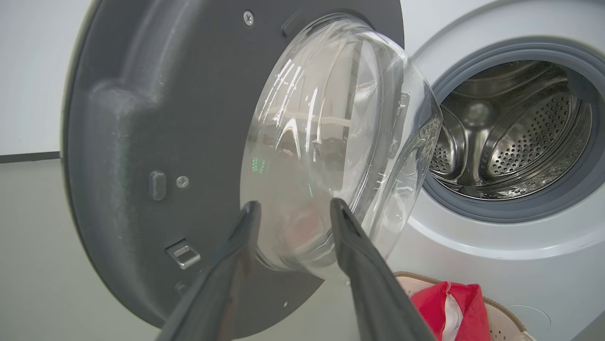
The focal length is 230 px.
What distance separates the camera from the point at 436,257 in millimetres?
508

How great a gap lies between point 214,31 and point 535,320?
74.4cm

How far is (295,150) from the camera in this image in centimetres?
14.8

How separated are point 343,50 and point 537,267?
22.09 inches

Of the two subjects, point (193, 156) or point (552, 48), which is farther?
point (552, 48)

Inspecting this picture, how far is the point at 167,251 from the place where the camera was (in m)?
0.105

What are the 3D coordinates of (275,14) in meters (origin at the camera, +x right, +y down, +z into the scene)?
(-0.015, -0.083, 0.126)

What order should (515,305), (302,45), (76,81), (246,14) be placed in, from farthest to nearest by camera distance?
(515,305), (302,45), (246,14), (76,81)

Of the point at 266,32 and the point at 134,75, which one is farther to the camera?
the point at 266,32

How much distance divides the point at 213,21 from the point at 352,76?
4.20 inches

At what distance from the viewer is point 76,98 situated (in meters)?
0.085

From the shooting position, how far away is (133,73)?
3.49 inches

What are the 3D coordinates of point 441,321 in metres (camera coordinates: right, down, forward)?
(0.264, 0.295, 0.428)

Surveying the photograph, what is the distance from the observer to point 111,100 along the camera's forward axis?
0.084 meters

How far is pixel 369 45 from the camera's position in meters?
0.181

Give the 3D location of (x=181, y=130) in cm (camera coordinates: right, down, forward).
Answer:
(-5.1, -1.5, 9.8)

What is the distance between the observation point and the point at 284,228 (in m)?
0.167

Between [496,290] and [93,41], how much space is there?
2.285 feet

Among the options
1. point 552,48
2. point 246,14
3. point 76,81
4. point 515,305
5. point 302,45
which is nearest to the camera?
point 76,81

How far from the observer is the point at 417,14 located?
0.354 metres

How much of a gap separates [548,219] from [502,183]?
0.825ft

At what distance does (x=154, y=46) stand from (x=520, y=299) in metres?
0.704

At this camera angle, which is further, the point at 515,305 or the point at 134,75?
the point at 515,305
